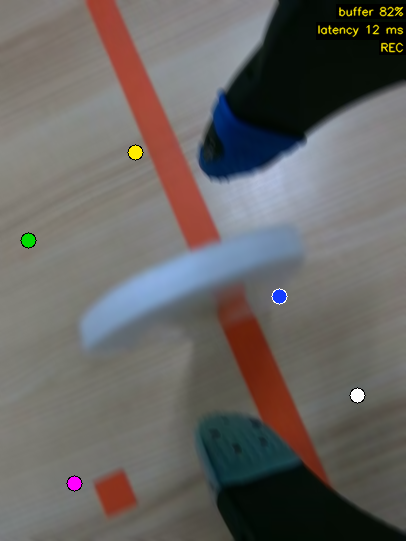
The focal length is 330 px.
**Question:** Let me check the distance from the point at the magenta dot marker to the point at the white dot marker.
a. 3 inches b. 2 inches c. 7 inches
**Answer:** c

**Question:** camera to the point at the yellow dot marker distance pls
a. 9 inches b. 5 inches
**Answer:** a

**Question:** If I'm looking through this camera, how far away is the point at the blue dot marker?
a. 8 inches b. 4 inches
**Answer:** a

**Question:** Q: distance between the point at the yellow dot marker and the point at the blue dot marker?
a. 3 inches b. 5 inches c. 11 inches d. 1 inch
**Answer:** b

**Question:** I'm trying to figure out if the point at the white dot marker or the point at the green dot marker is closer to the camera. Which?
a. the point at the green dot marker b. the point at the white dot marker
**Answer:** b

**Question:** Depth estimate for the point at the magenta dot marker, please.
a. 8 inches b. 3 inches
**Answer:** a

